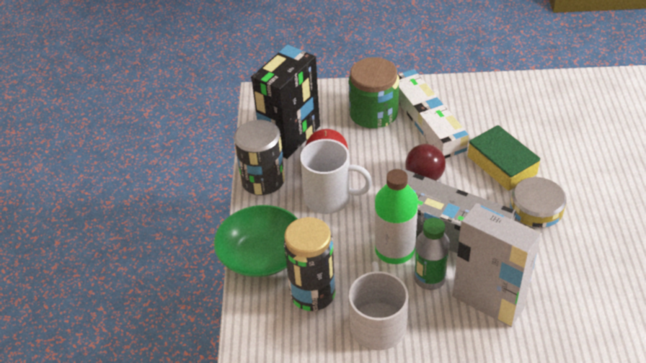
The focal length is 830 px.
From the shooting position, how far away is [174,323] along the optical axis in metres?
1.962

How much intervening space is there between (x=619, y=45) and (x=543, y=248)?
1541mm

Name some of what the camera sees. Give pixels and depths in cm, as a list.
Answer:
- box (430,115): 144.0 cm
- bottle (431,255): 117.7 cm
- jar (373,93): 142.0 cm

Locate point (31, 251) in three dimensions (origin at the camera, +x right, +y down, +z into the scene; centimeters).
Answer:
(-74.7, 17.8, 213.1)

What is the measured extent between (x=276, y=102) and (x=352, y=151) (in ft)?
0.575

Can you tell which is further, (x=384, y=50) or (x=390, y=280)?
(x=384, y=50)

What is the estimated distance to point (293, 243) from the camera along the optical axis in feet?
3.699

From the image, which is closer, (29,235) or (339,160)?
(339,160)

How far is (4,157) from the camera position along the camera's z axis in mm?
2374

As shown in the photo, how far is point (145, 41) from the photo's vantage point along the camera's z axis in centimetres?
272.1

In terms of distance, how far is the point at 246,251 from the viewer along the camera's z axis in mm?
1297

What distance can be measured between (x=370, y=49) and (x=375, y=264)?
1.550 metres

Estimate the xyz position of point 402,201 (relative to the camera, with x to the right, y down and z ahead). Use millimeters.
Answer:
(113, 28, 1185)

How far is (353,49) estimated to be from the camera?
264.6 cm

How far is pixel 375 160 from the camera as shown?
4.682ft

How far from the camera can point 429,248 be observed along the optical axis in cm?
117.4

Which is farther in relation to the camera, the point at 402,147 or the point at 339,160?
the point at 402,147

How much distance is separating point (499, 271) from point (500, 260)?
2.4 centimetres
